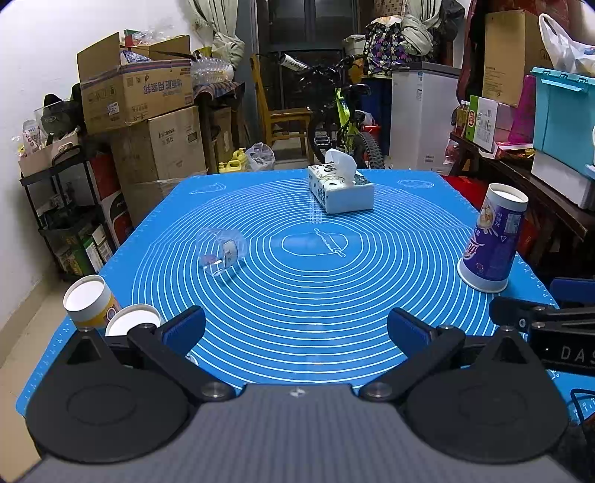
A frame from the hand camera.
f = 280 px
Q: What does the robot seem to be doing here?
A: Possibly tidying or picking up tabletop items
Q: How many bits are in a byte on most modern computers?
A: Eight bits
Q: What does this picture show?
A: An open robot gripper faces a blue mat holding cups and a tissue box in a cluttered room.
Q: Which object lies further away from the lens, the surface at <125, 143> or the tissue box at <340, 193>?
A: the surface at <125, 143>
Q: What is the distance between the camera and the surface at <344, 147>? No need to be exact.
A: 118 centimeters
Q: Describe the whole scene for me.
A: A black gripper with blue fingertips is held open over a table covered by a blue mat printed with white rings. A tissue box, a clear cup and several paper cups sit on the mat. The room behind is cluttered with cardboard boxes, a wooden chair, a bicycle and storage bins.
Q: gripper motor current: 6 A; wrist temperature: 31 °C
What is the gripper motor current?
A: 6 A
